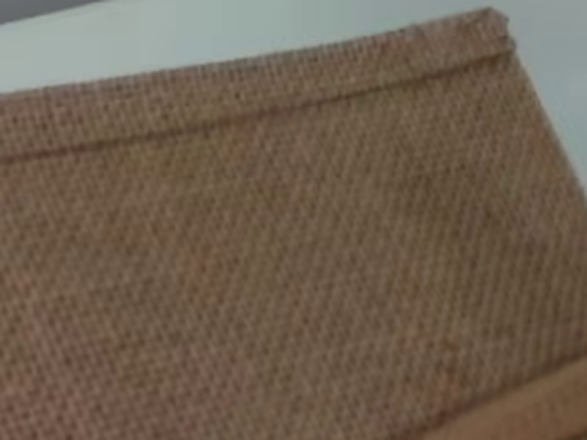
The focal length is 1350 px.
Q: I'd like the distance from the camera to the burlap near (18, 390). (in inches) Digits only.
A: 7.9
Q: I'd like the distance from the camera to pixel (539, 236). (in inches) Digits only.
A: 10.4
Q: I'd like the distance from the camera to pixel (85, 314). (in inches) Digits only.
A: 8.3
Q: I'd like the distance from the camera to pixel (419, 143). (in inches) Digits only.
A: 10.4
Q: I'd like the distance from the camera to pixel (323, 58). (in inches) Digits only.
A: 10.3
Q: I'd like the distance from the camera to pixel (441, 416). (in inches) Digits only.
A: 9.1
